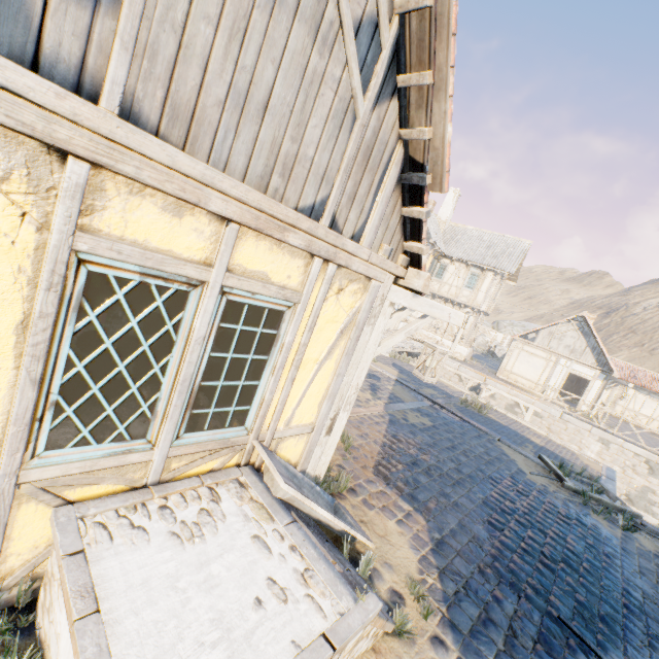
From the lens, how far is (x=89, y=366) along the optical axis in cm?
199

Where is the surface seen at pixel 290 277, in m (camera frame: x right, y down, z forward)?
(-0.33, -0.44, 2.79)

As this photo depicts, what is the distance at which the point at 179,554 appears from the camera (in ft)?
7.06

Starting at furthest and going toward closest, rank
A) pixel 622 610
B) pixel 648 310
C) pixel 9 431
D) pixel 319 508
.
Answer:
pixel 648 310 → pixel 622 610 → pixel 319 508 → pixel 9 431

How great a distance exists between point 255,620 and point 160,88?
303cm

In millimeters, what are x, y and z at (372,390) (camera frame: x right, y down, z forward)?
(1242, 1781, 9578)

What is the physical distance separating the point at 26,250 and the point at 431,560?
482 centimetres

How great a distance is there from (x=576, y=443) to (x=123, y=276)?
23307 millimetres

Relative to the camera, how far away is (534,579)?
14.3 feet

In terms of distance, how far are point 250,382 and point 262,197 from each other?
60.9 inches

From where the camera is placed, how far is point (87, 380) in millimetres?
2016

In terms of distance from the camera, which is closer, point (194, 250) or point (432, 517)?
point (194, 250)

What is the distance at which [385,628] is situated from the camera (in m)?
2.73

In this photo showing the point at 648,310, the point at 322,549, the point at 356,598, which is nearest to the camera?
the point at 356,598

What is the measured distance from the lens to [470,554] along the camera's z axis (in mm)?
4348

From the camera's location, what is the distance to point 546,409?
19156 millimetres

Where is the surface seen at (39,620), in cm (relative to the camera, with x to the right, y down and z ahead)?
(-185, 186, 210)

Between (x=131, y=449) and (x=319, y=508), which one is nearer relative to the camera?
(x=131, y=449)

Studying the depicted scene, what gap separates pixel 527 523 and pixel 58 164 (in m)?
7.45

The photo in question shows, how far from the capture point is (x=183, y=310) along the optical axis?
2264 millimetres

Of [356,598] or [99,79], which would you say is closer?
[99,79]

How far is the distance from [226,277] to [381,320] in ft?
7.00

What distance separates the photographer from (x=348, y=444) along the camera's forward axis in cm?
567
